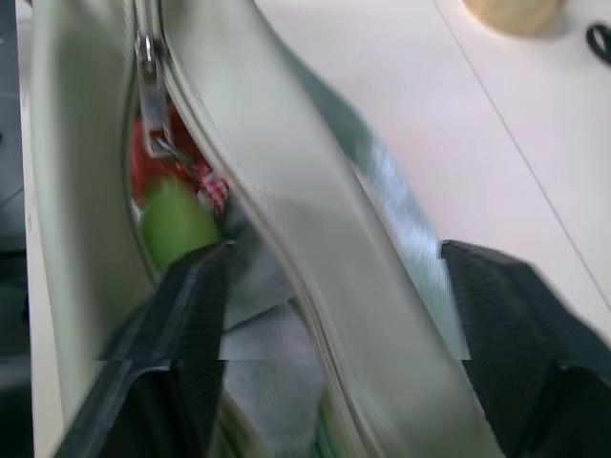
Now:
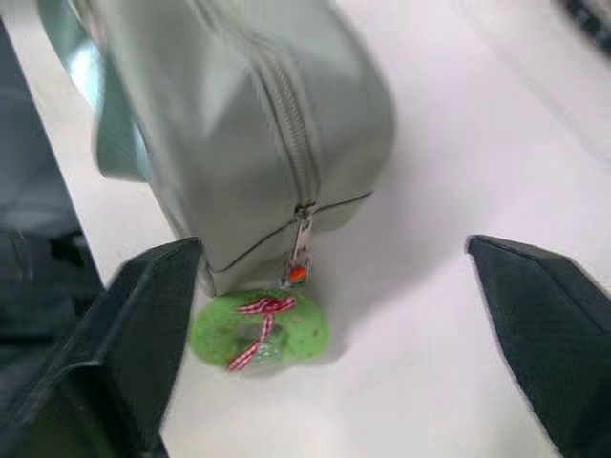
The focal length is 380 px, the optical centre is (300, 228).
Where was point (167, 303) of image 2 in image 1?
on the gripper
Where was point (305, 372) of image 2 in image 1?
out of view
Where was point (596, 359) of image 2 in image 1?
on the gripper
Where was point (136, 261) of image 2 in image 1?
on the gripper
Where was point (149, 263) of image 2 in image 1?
on the gripper
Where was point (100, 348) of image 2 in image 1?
on the gripper
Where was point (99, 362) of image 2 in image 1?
on the gripper
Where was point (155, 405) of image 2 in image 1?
on the gripper
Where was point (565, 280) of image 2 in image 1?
on the gripper
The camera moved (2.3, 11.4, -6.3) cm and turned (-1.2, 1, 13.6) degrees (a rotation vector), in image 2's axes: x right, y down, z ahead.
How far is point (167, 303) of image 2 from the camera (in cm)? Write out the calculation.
Same point in image 1: it moves with the camera, so can't triangulate
Depth by eye ≈ 7.8 cm
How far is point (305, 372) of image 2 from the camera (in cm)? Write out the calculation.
Same point in image 1: out of view, so can't triangulate
Depth by eye ≈ 22.6 cm
